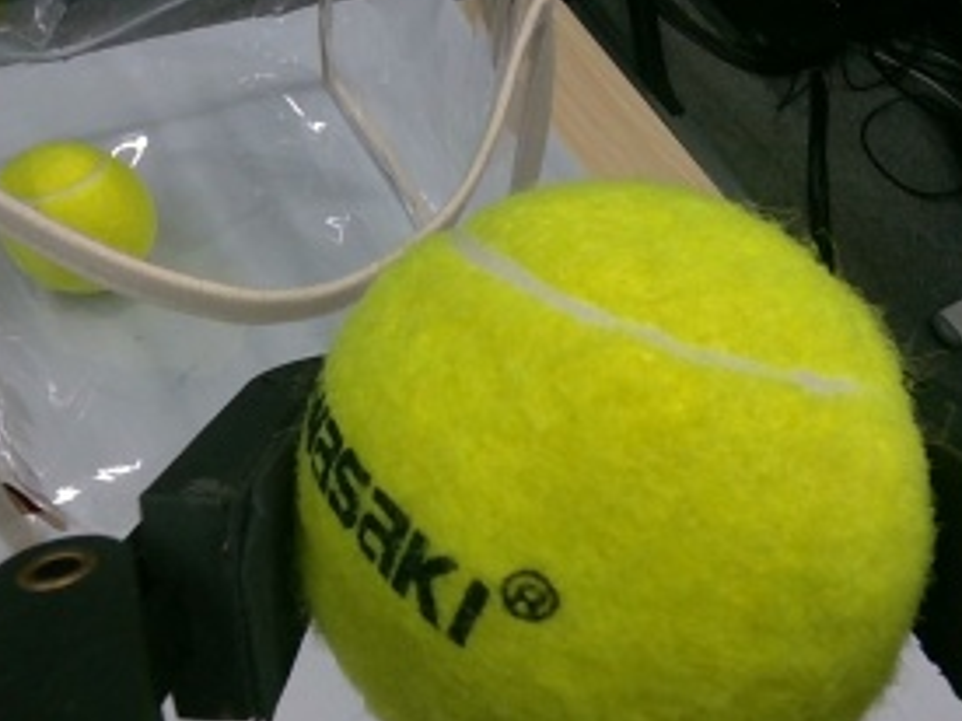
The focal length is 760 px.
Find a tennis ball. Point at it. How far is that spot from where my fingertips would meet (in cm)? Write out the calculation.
Where the fingertips would meet: pixel (583, 407), depth ≈ 11.2 cm
Tennis ball: pixel (606, 484), depth ≈ 5.9 cm
Ahead = object depth − fingertip depth = 5.9 − 11.2 = -5.3 cm
Right of the fingertips ≈ -0.2 cm
Down from the fingertips ≈ 0.3 cm
Distance = √(ahead² + right² + down²) = √((-5.3)² + (-0.2)² + 0.3²) = 5.3 cm
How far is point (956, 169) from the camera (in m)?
1.551
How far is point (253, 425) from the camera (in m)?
0.081
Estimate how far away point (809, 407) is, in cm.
6.2
